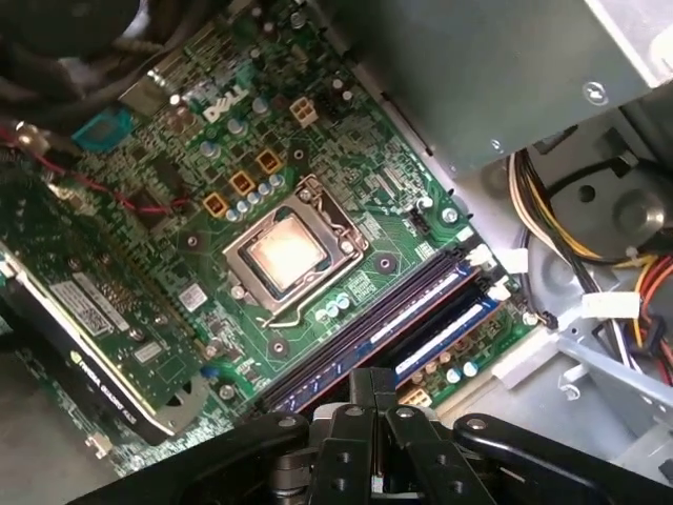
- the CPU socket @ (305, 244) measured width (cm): 5.1
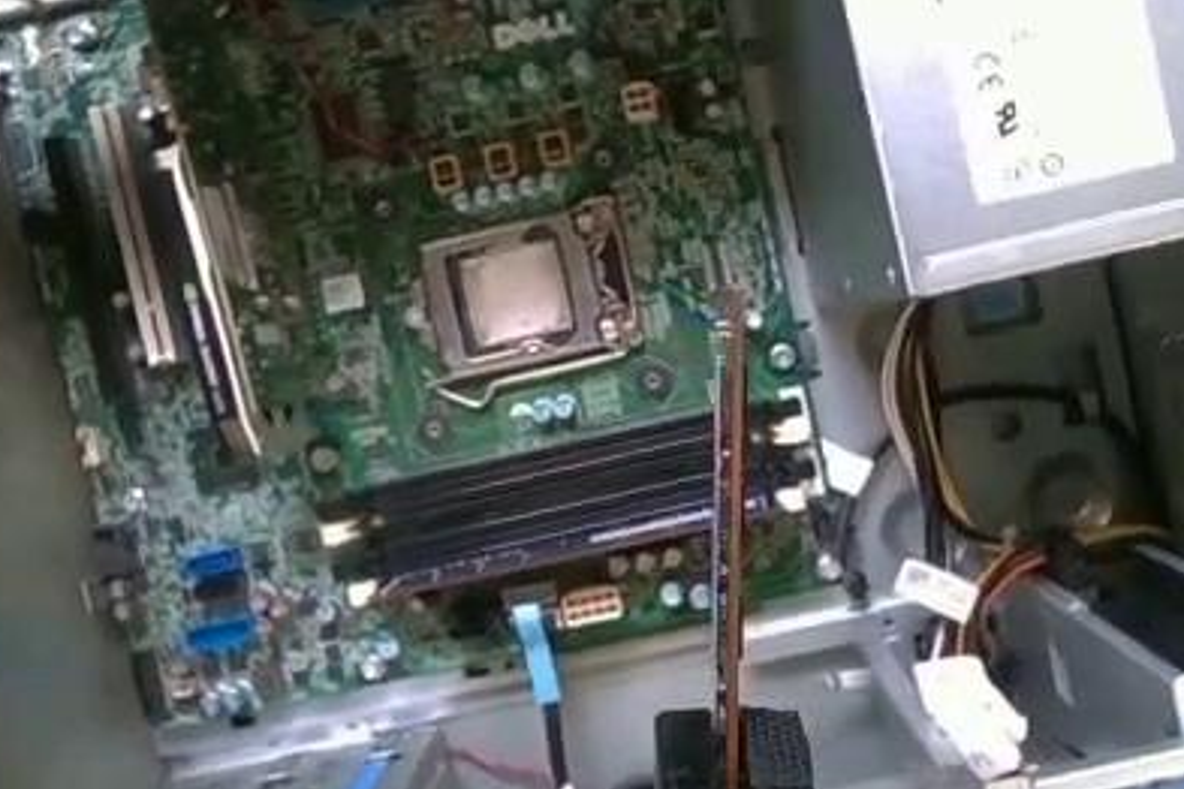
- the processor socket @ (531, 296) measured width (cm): 6.5
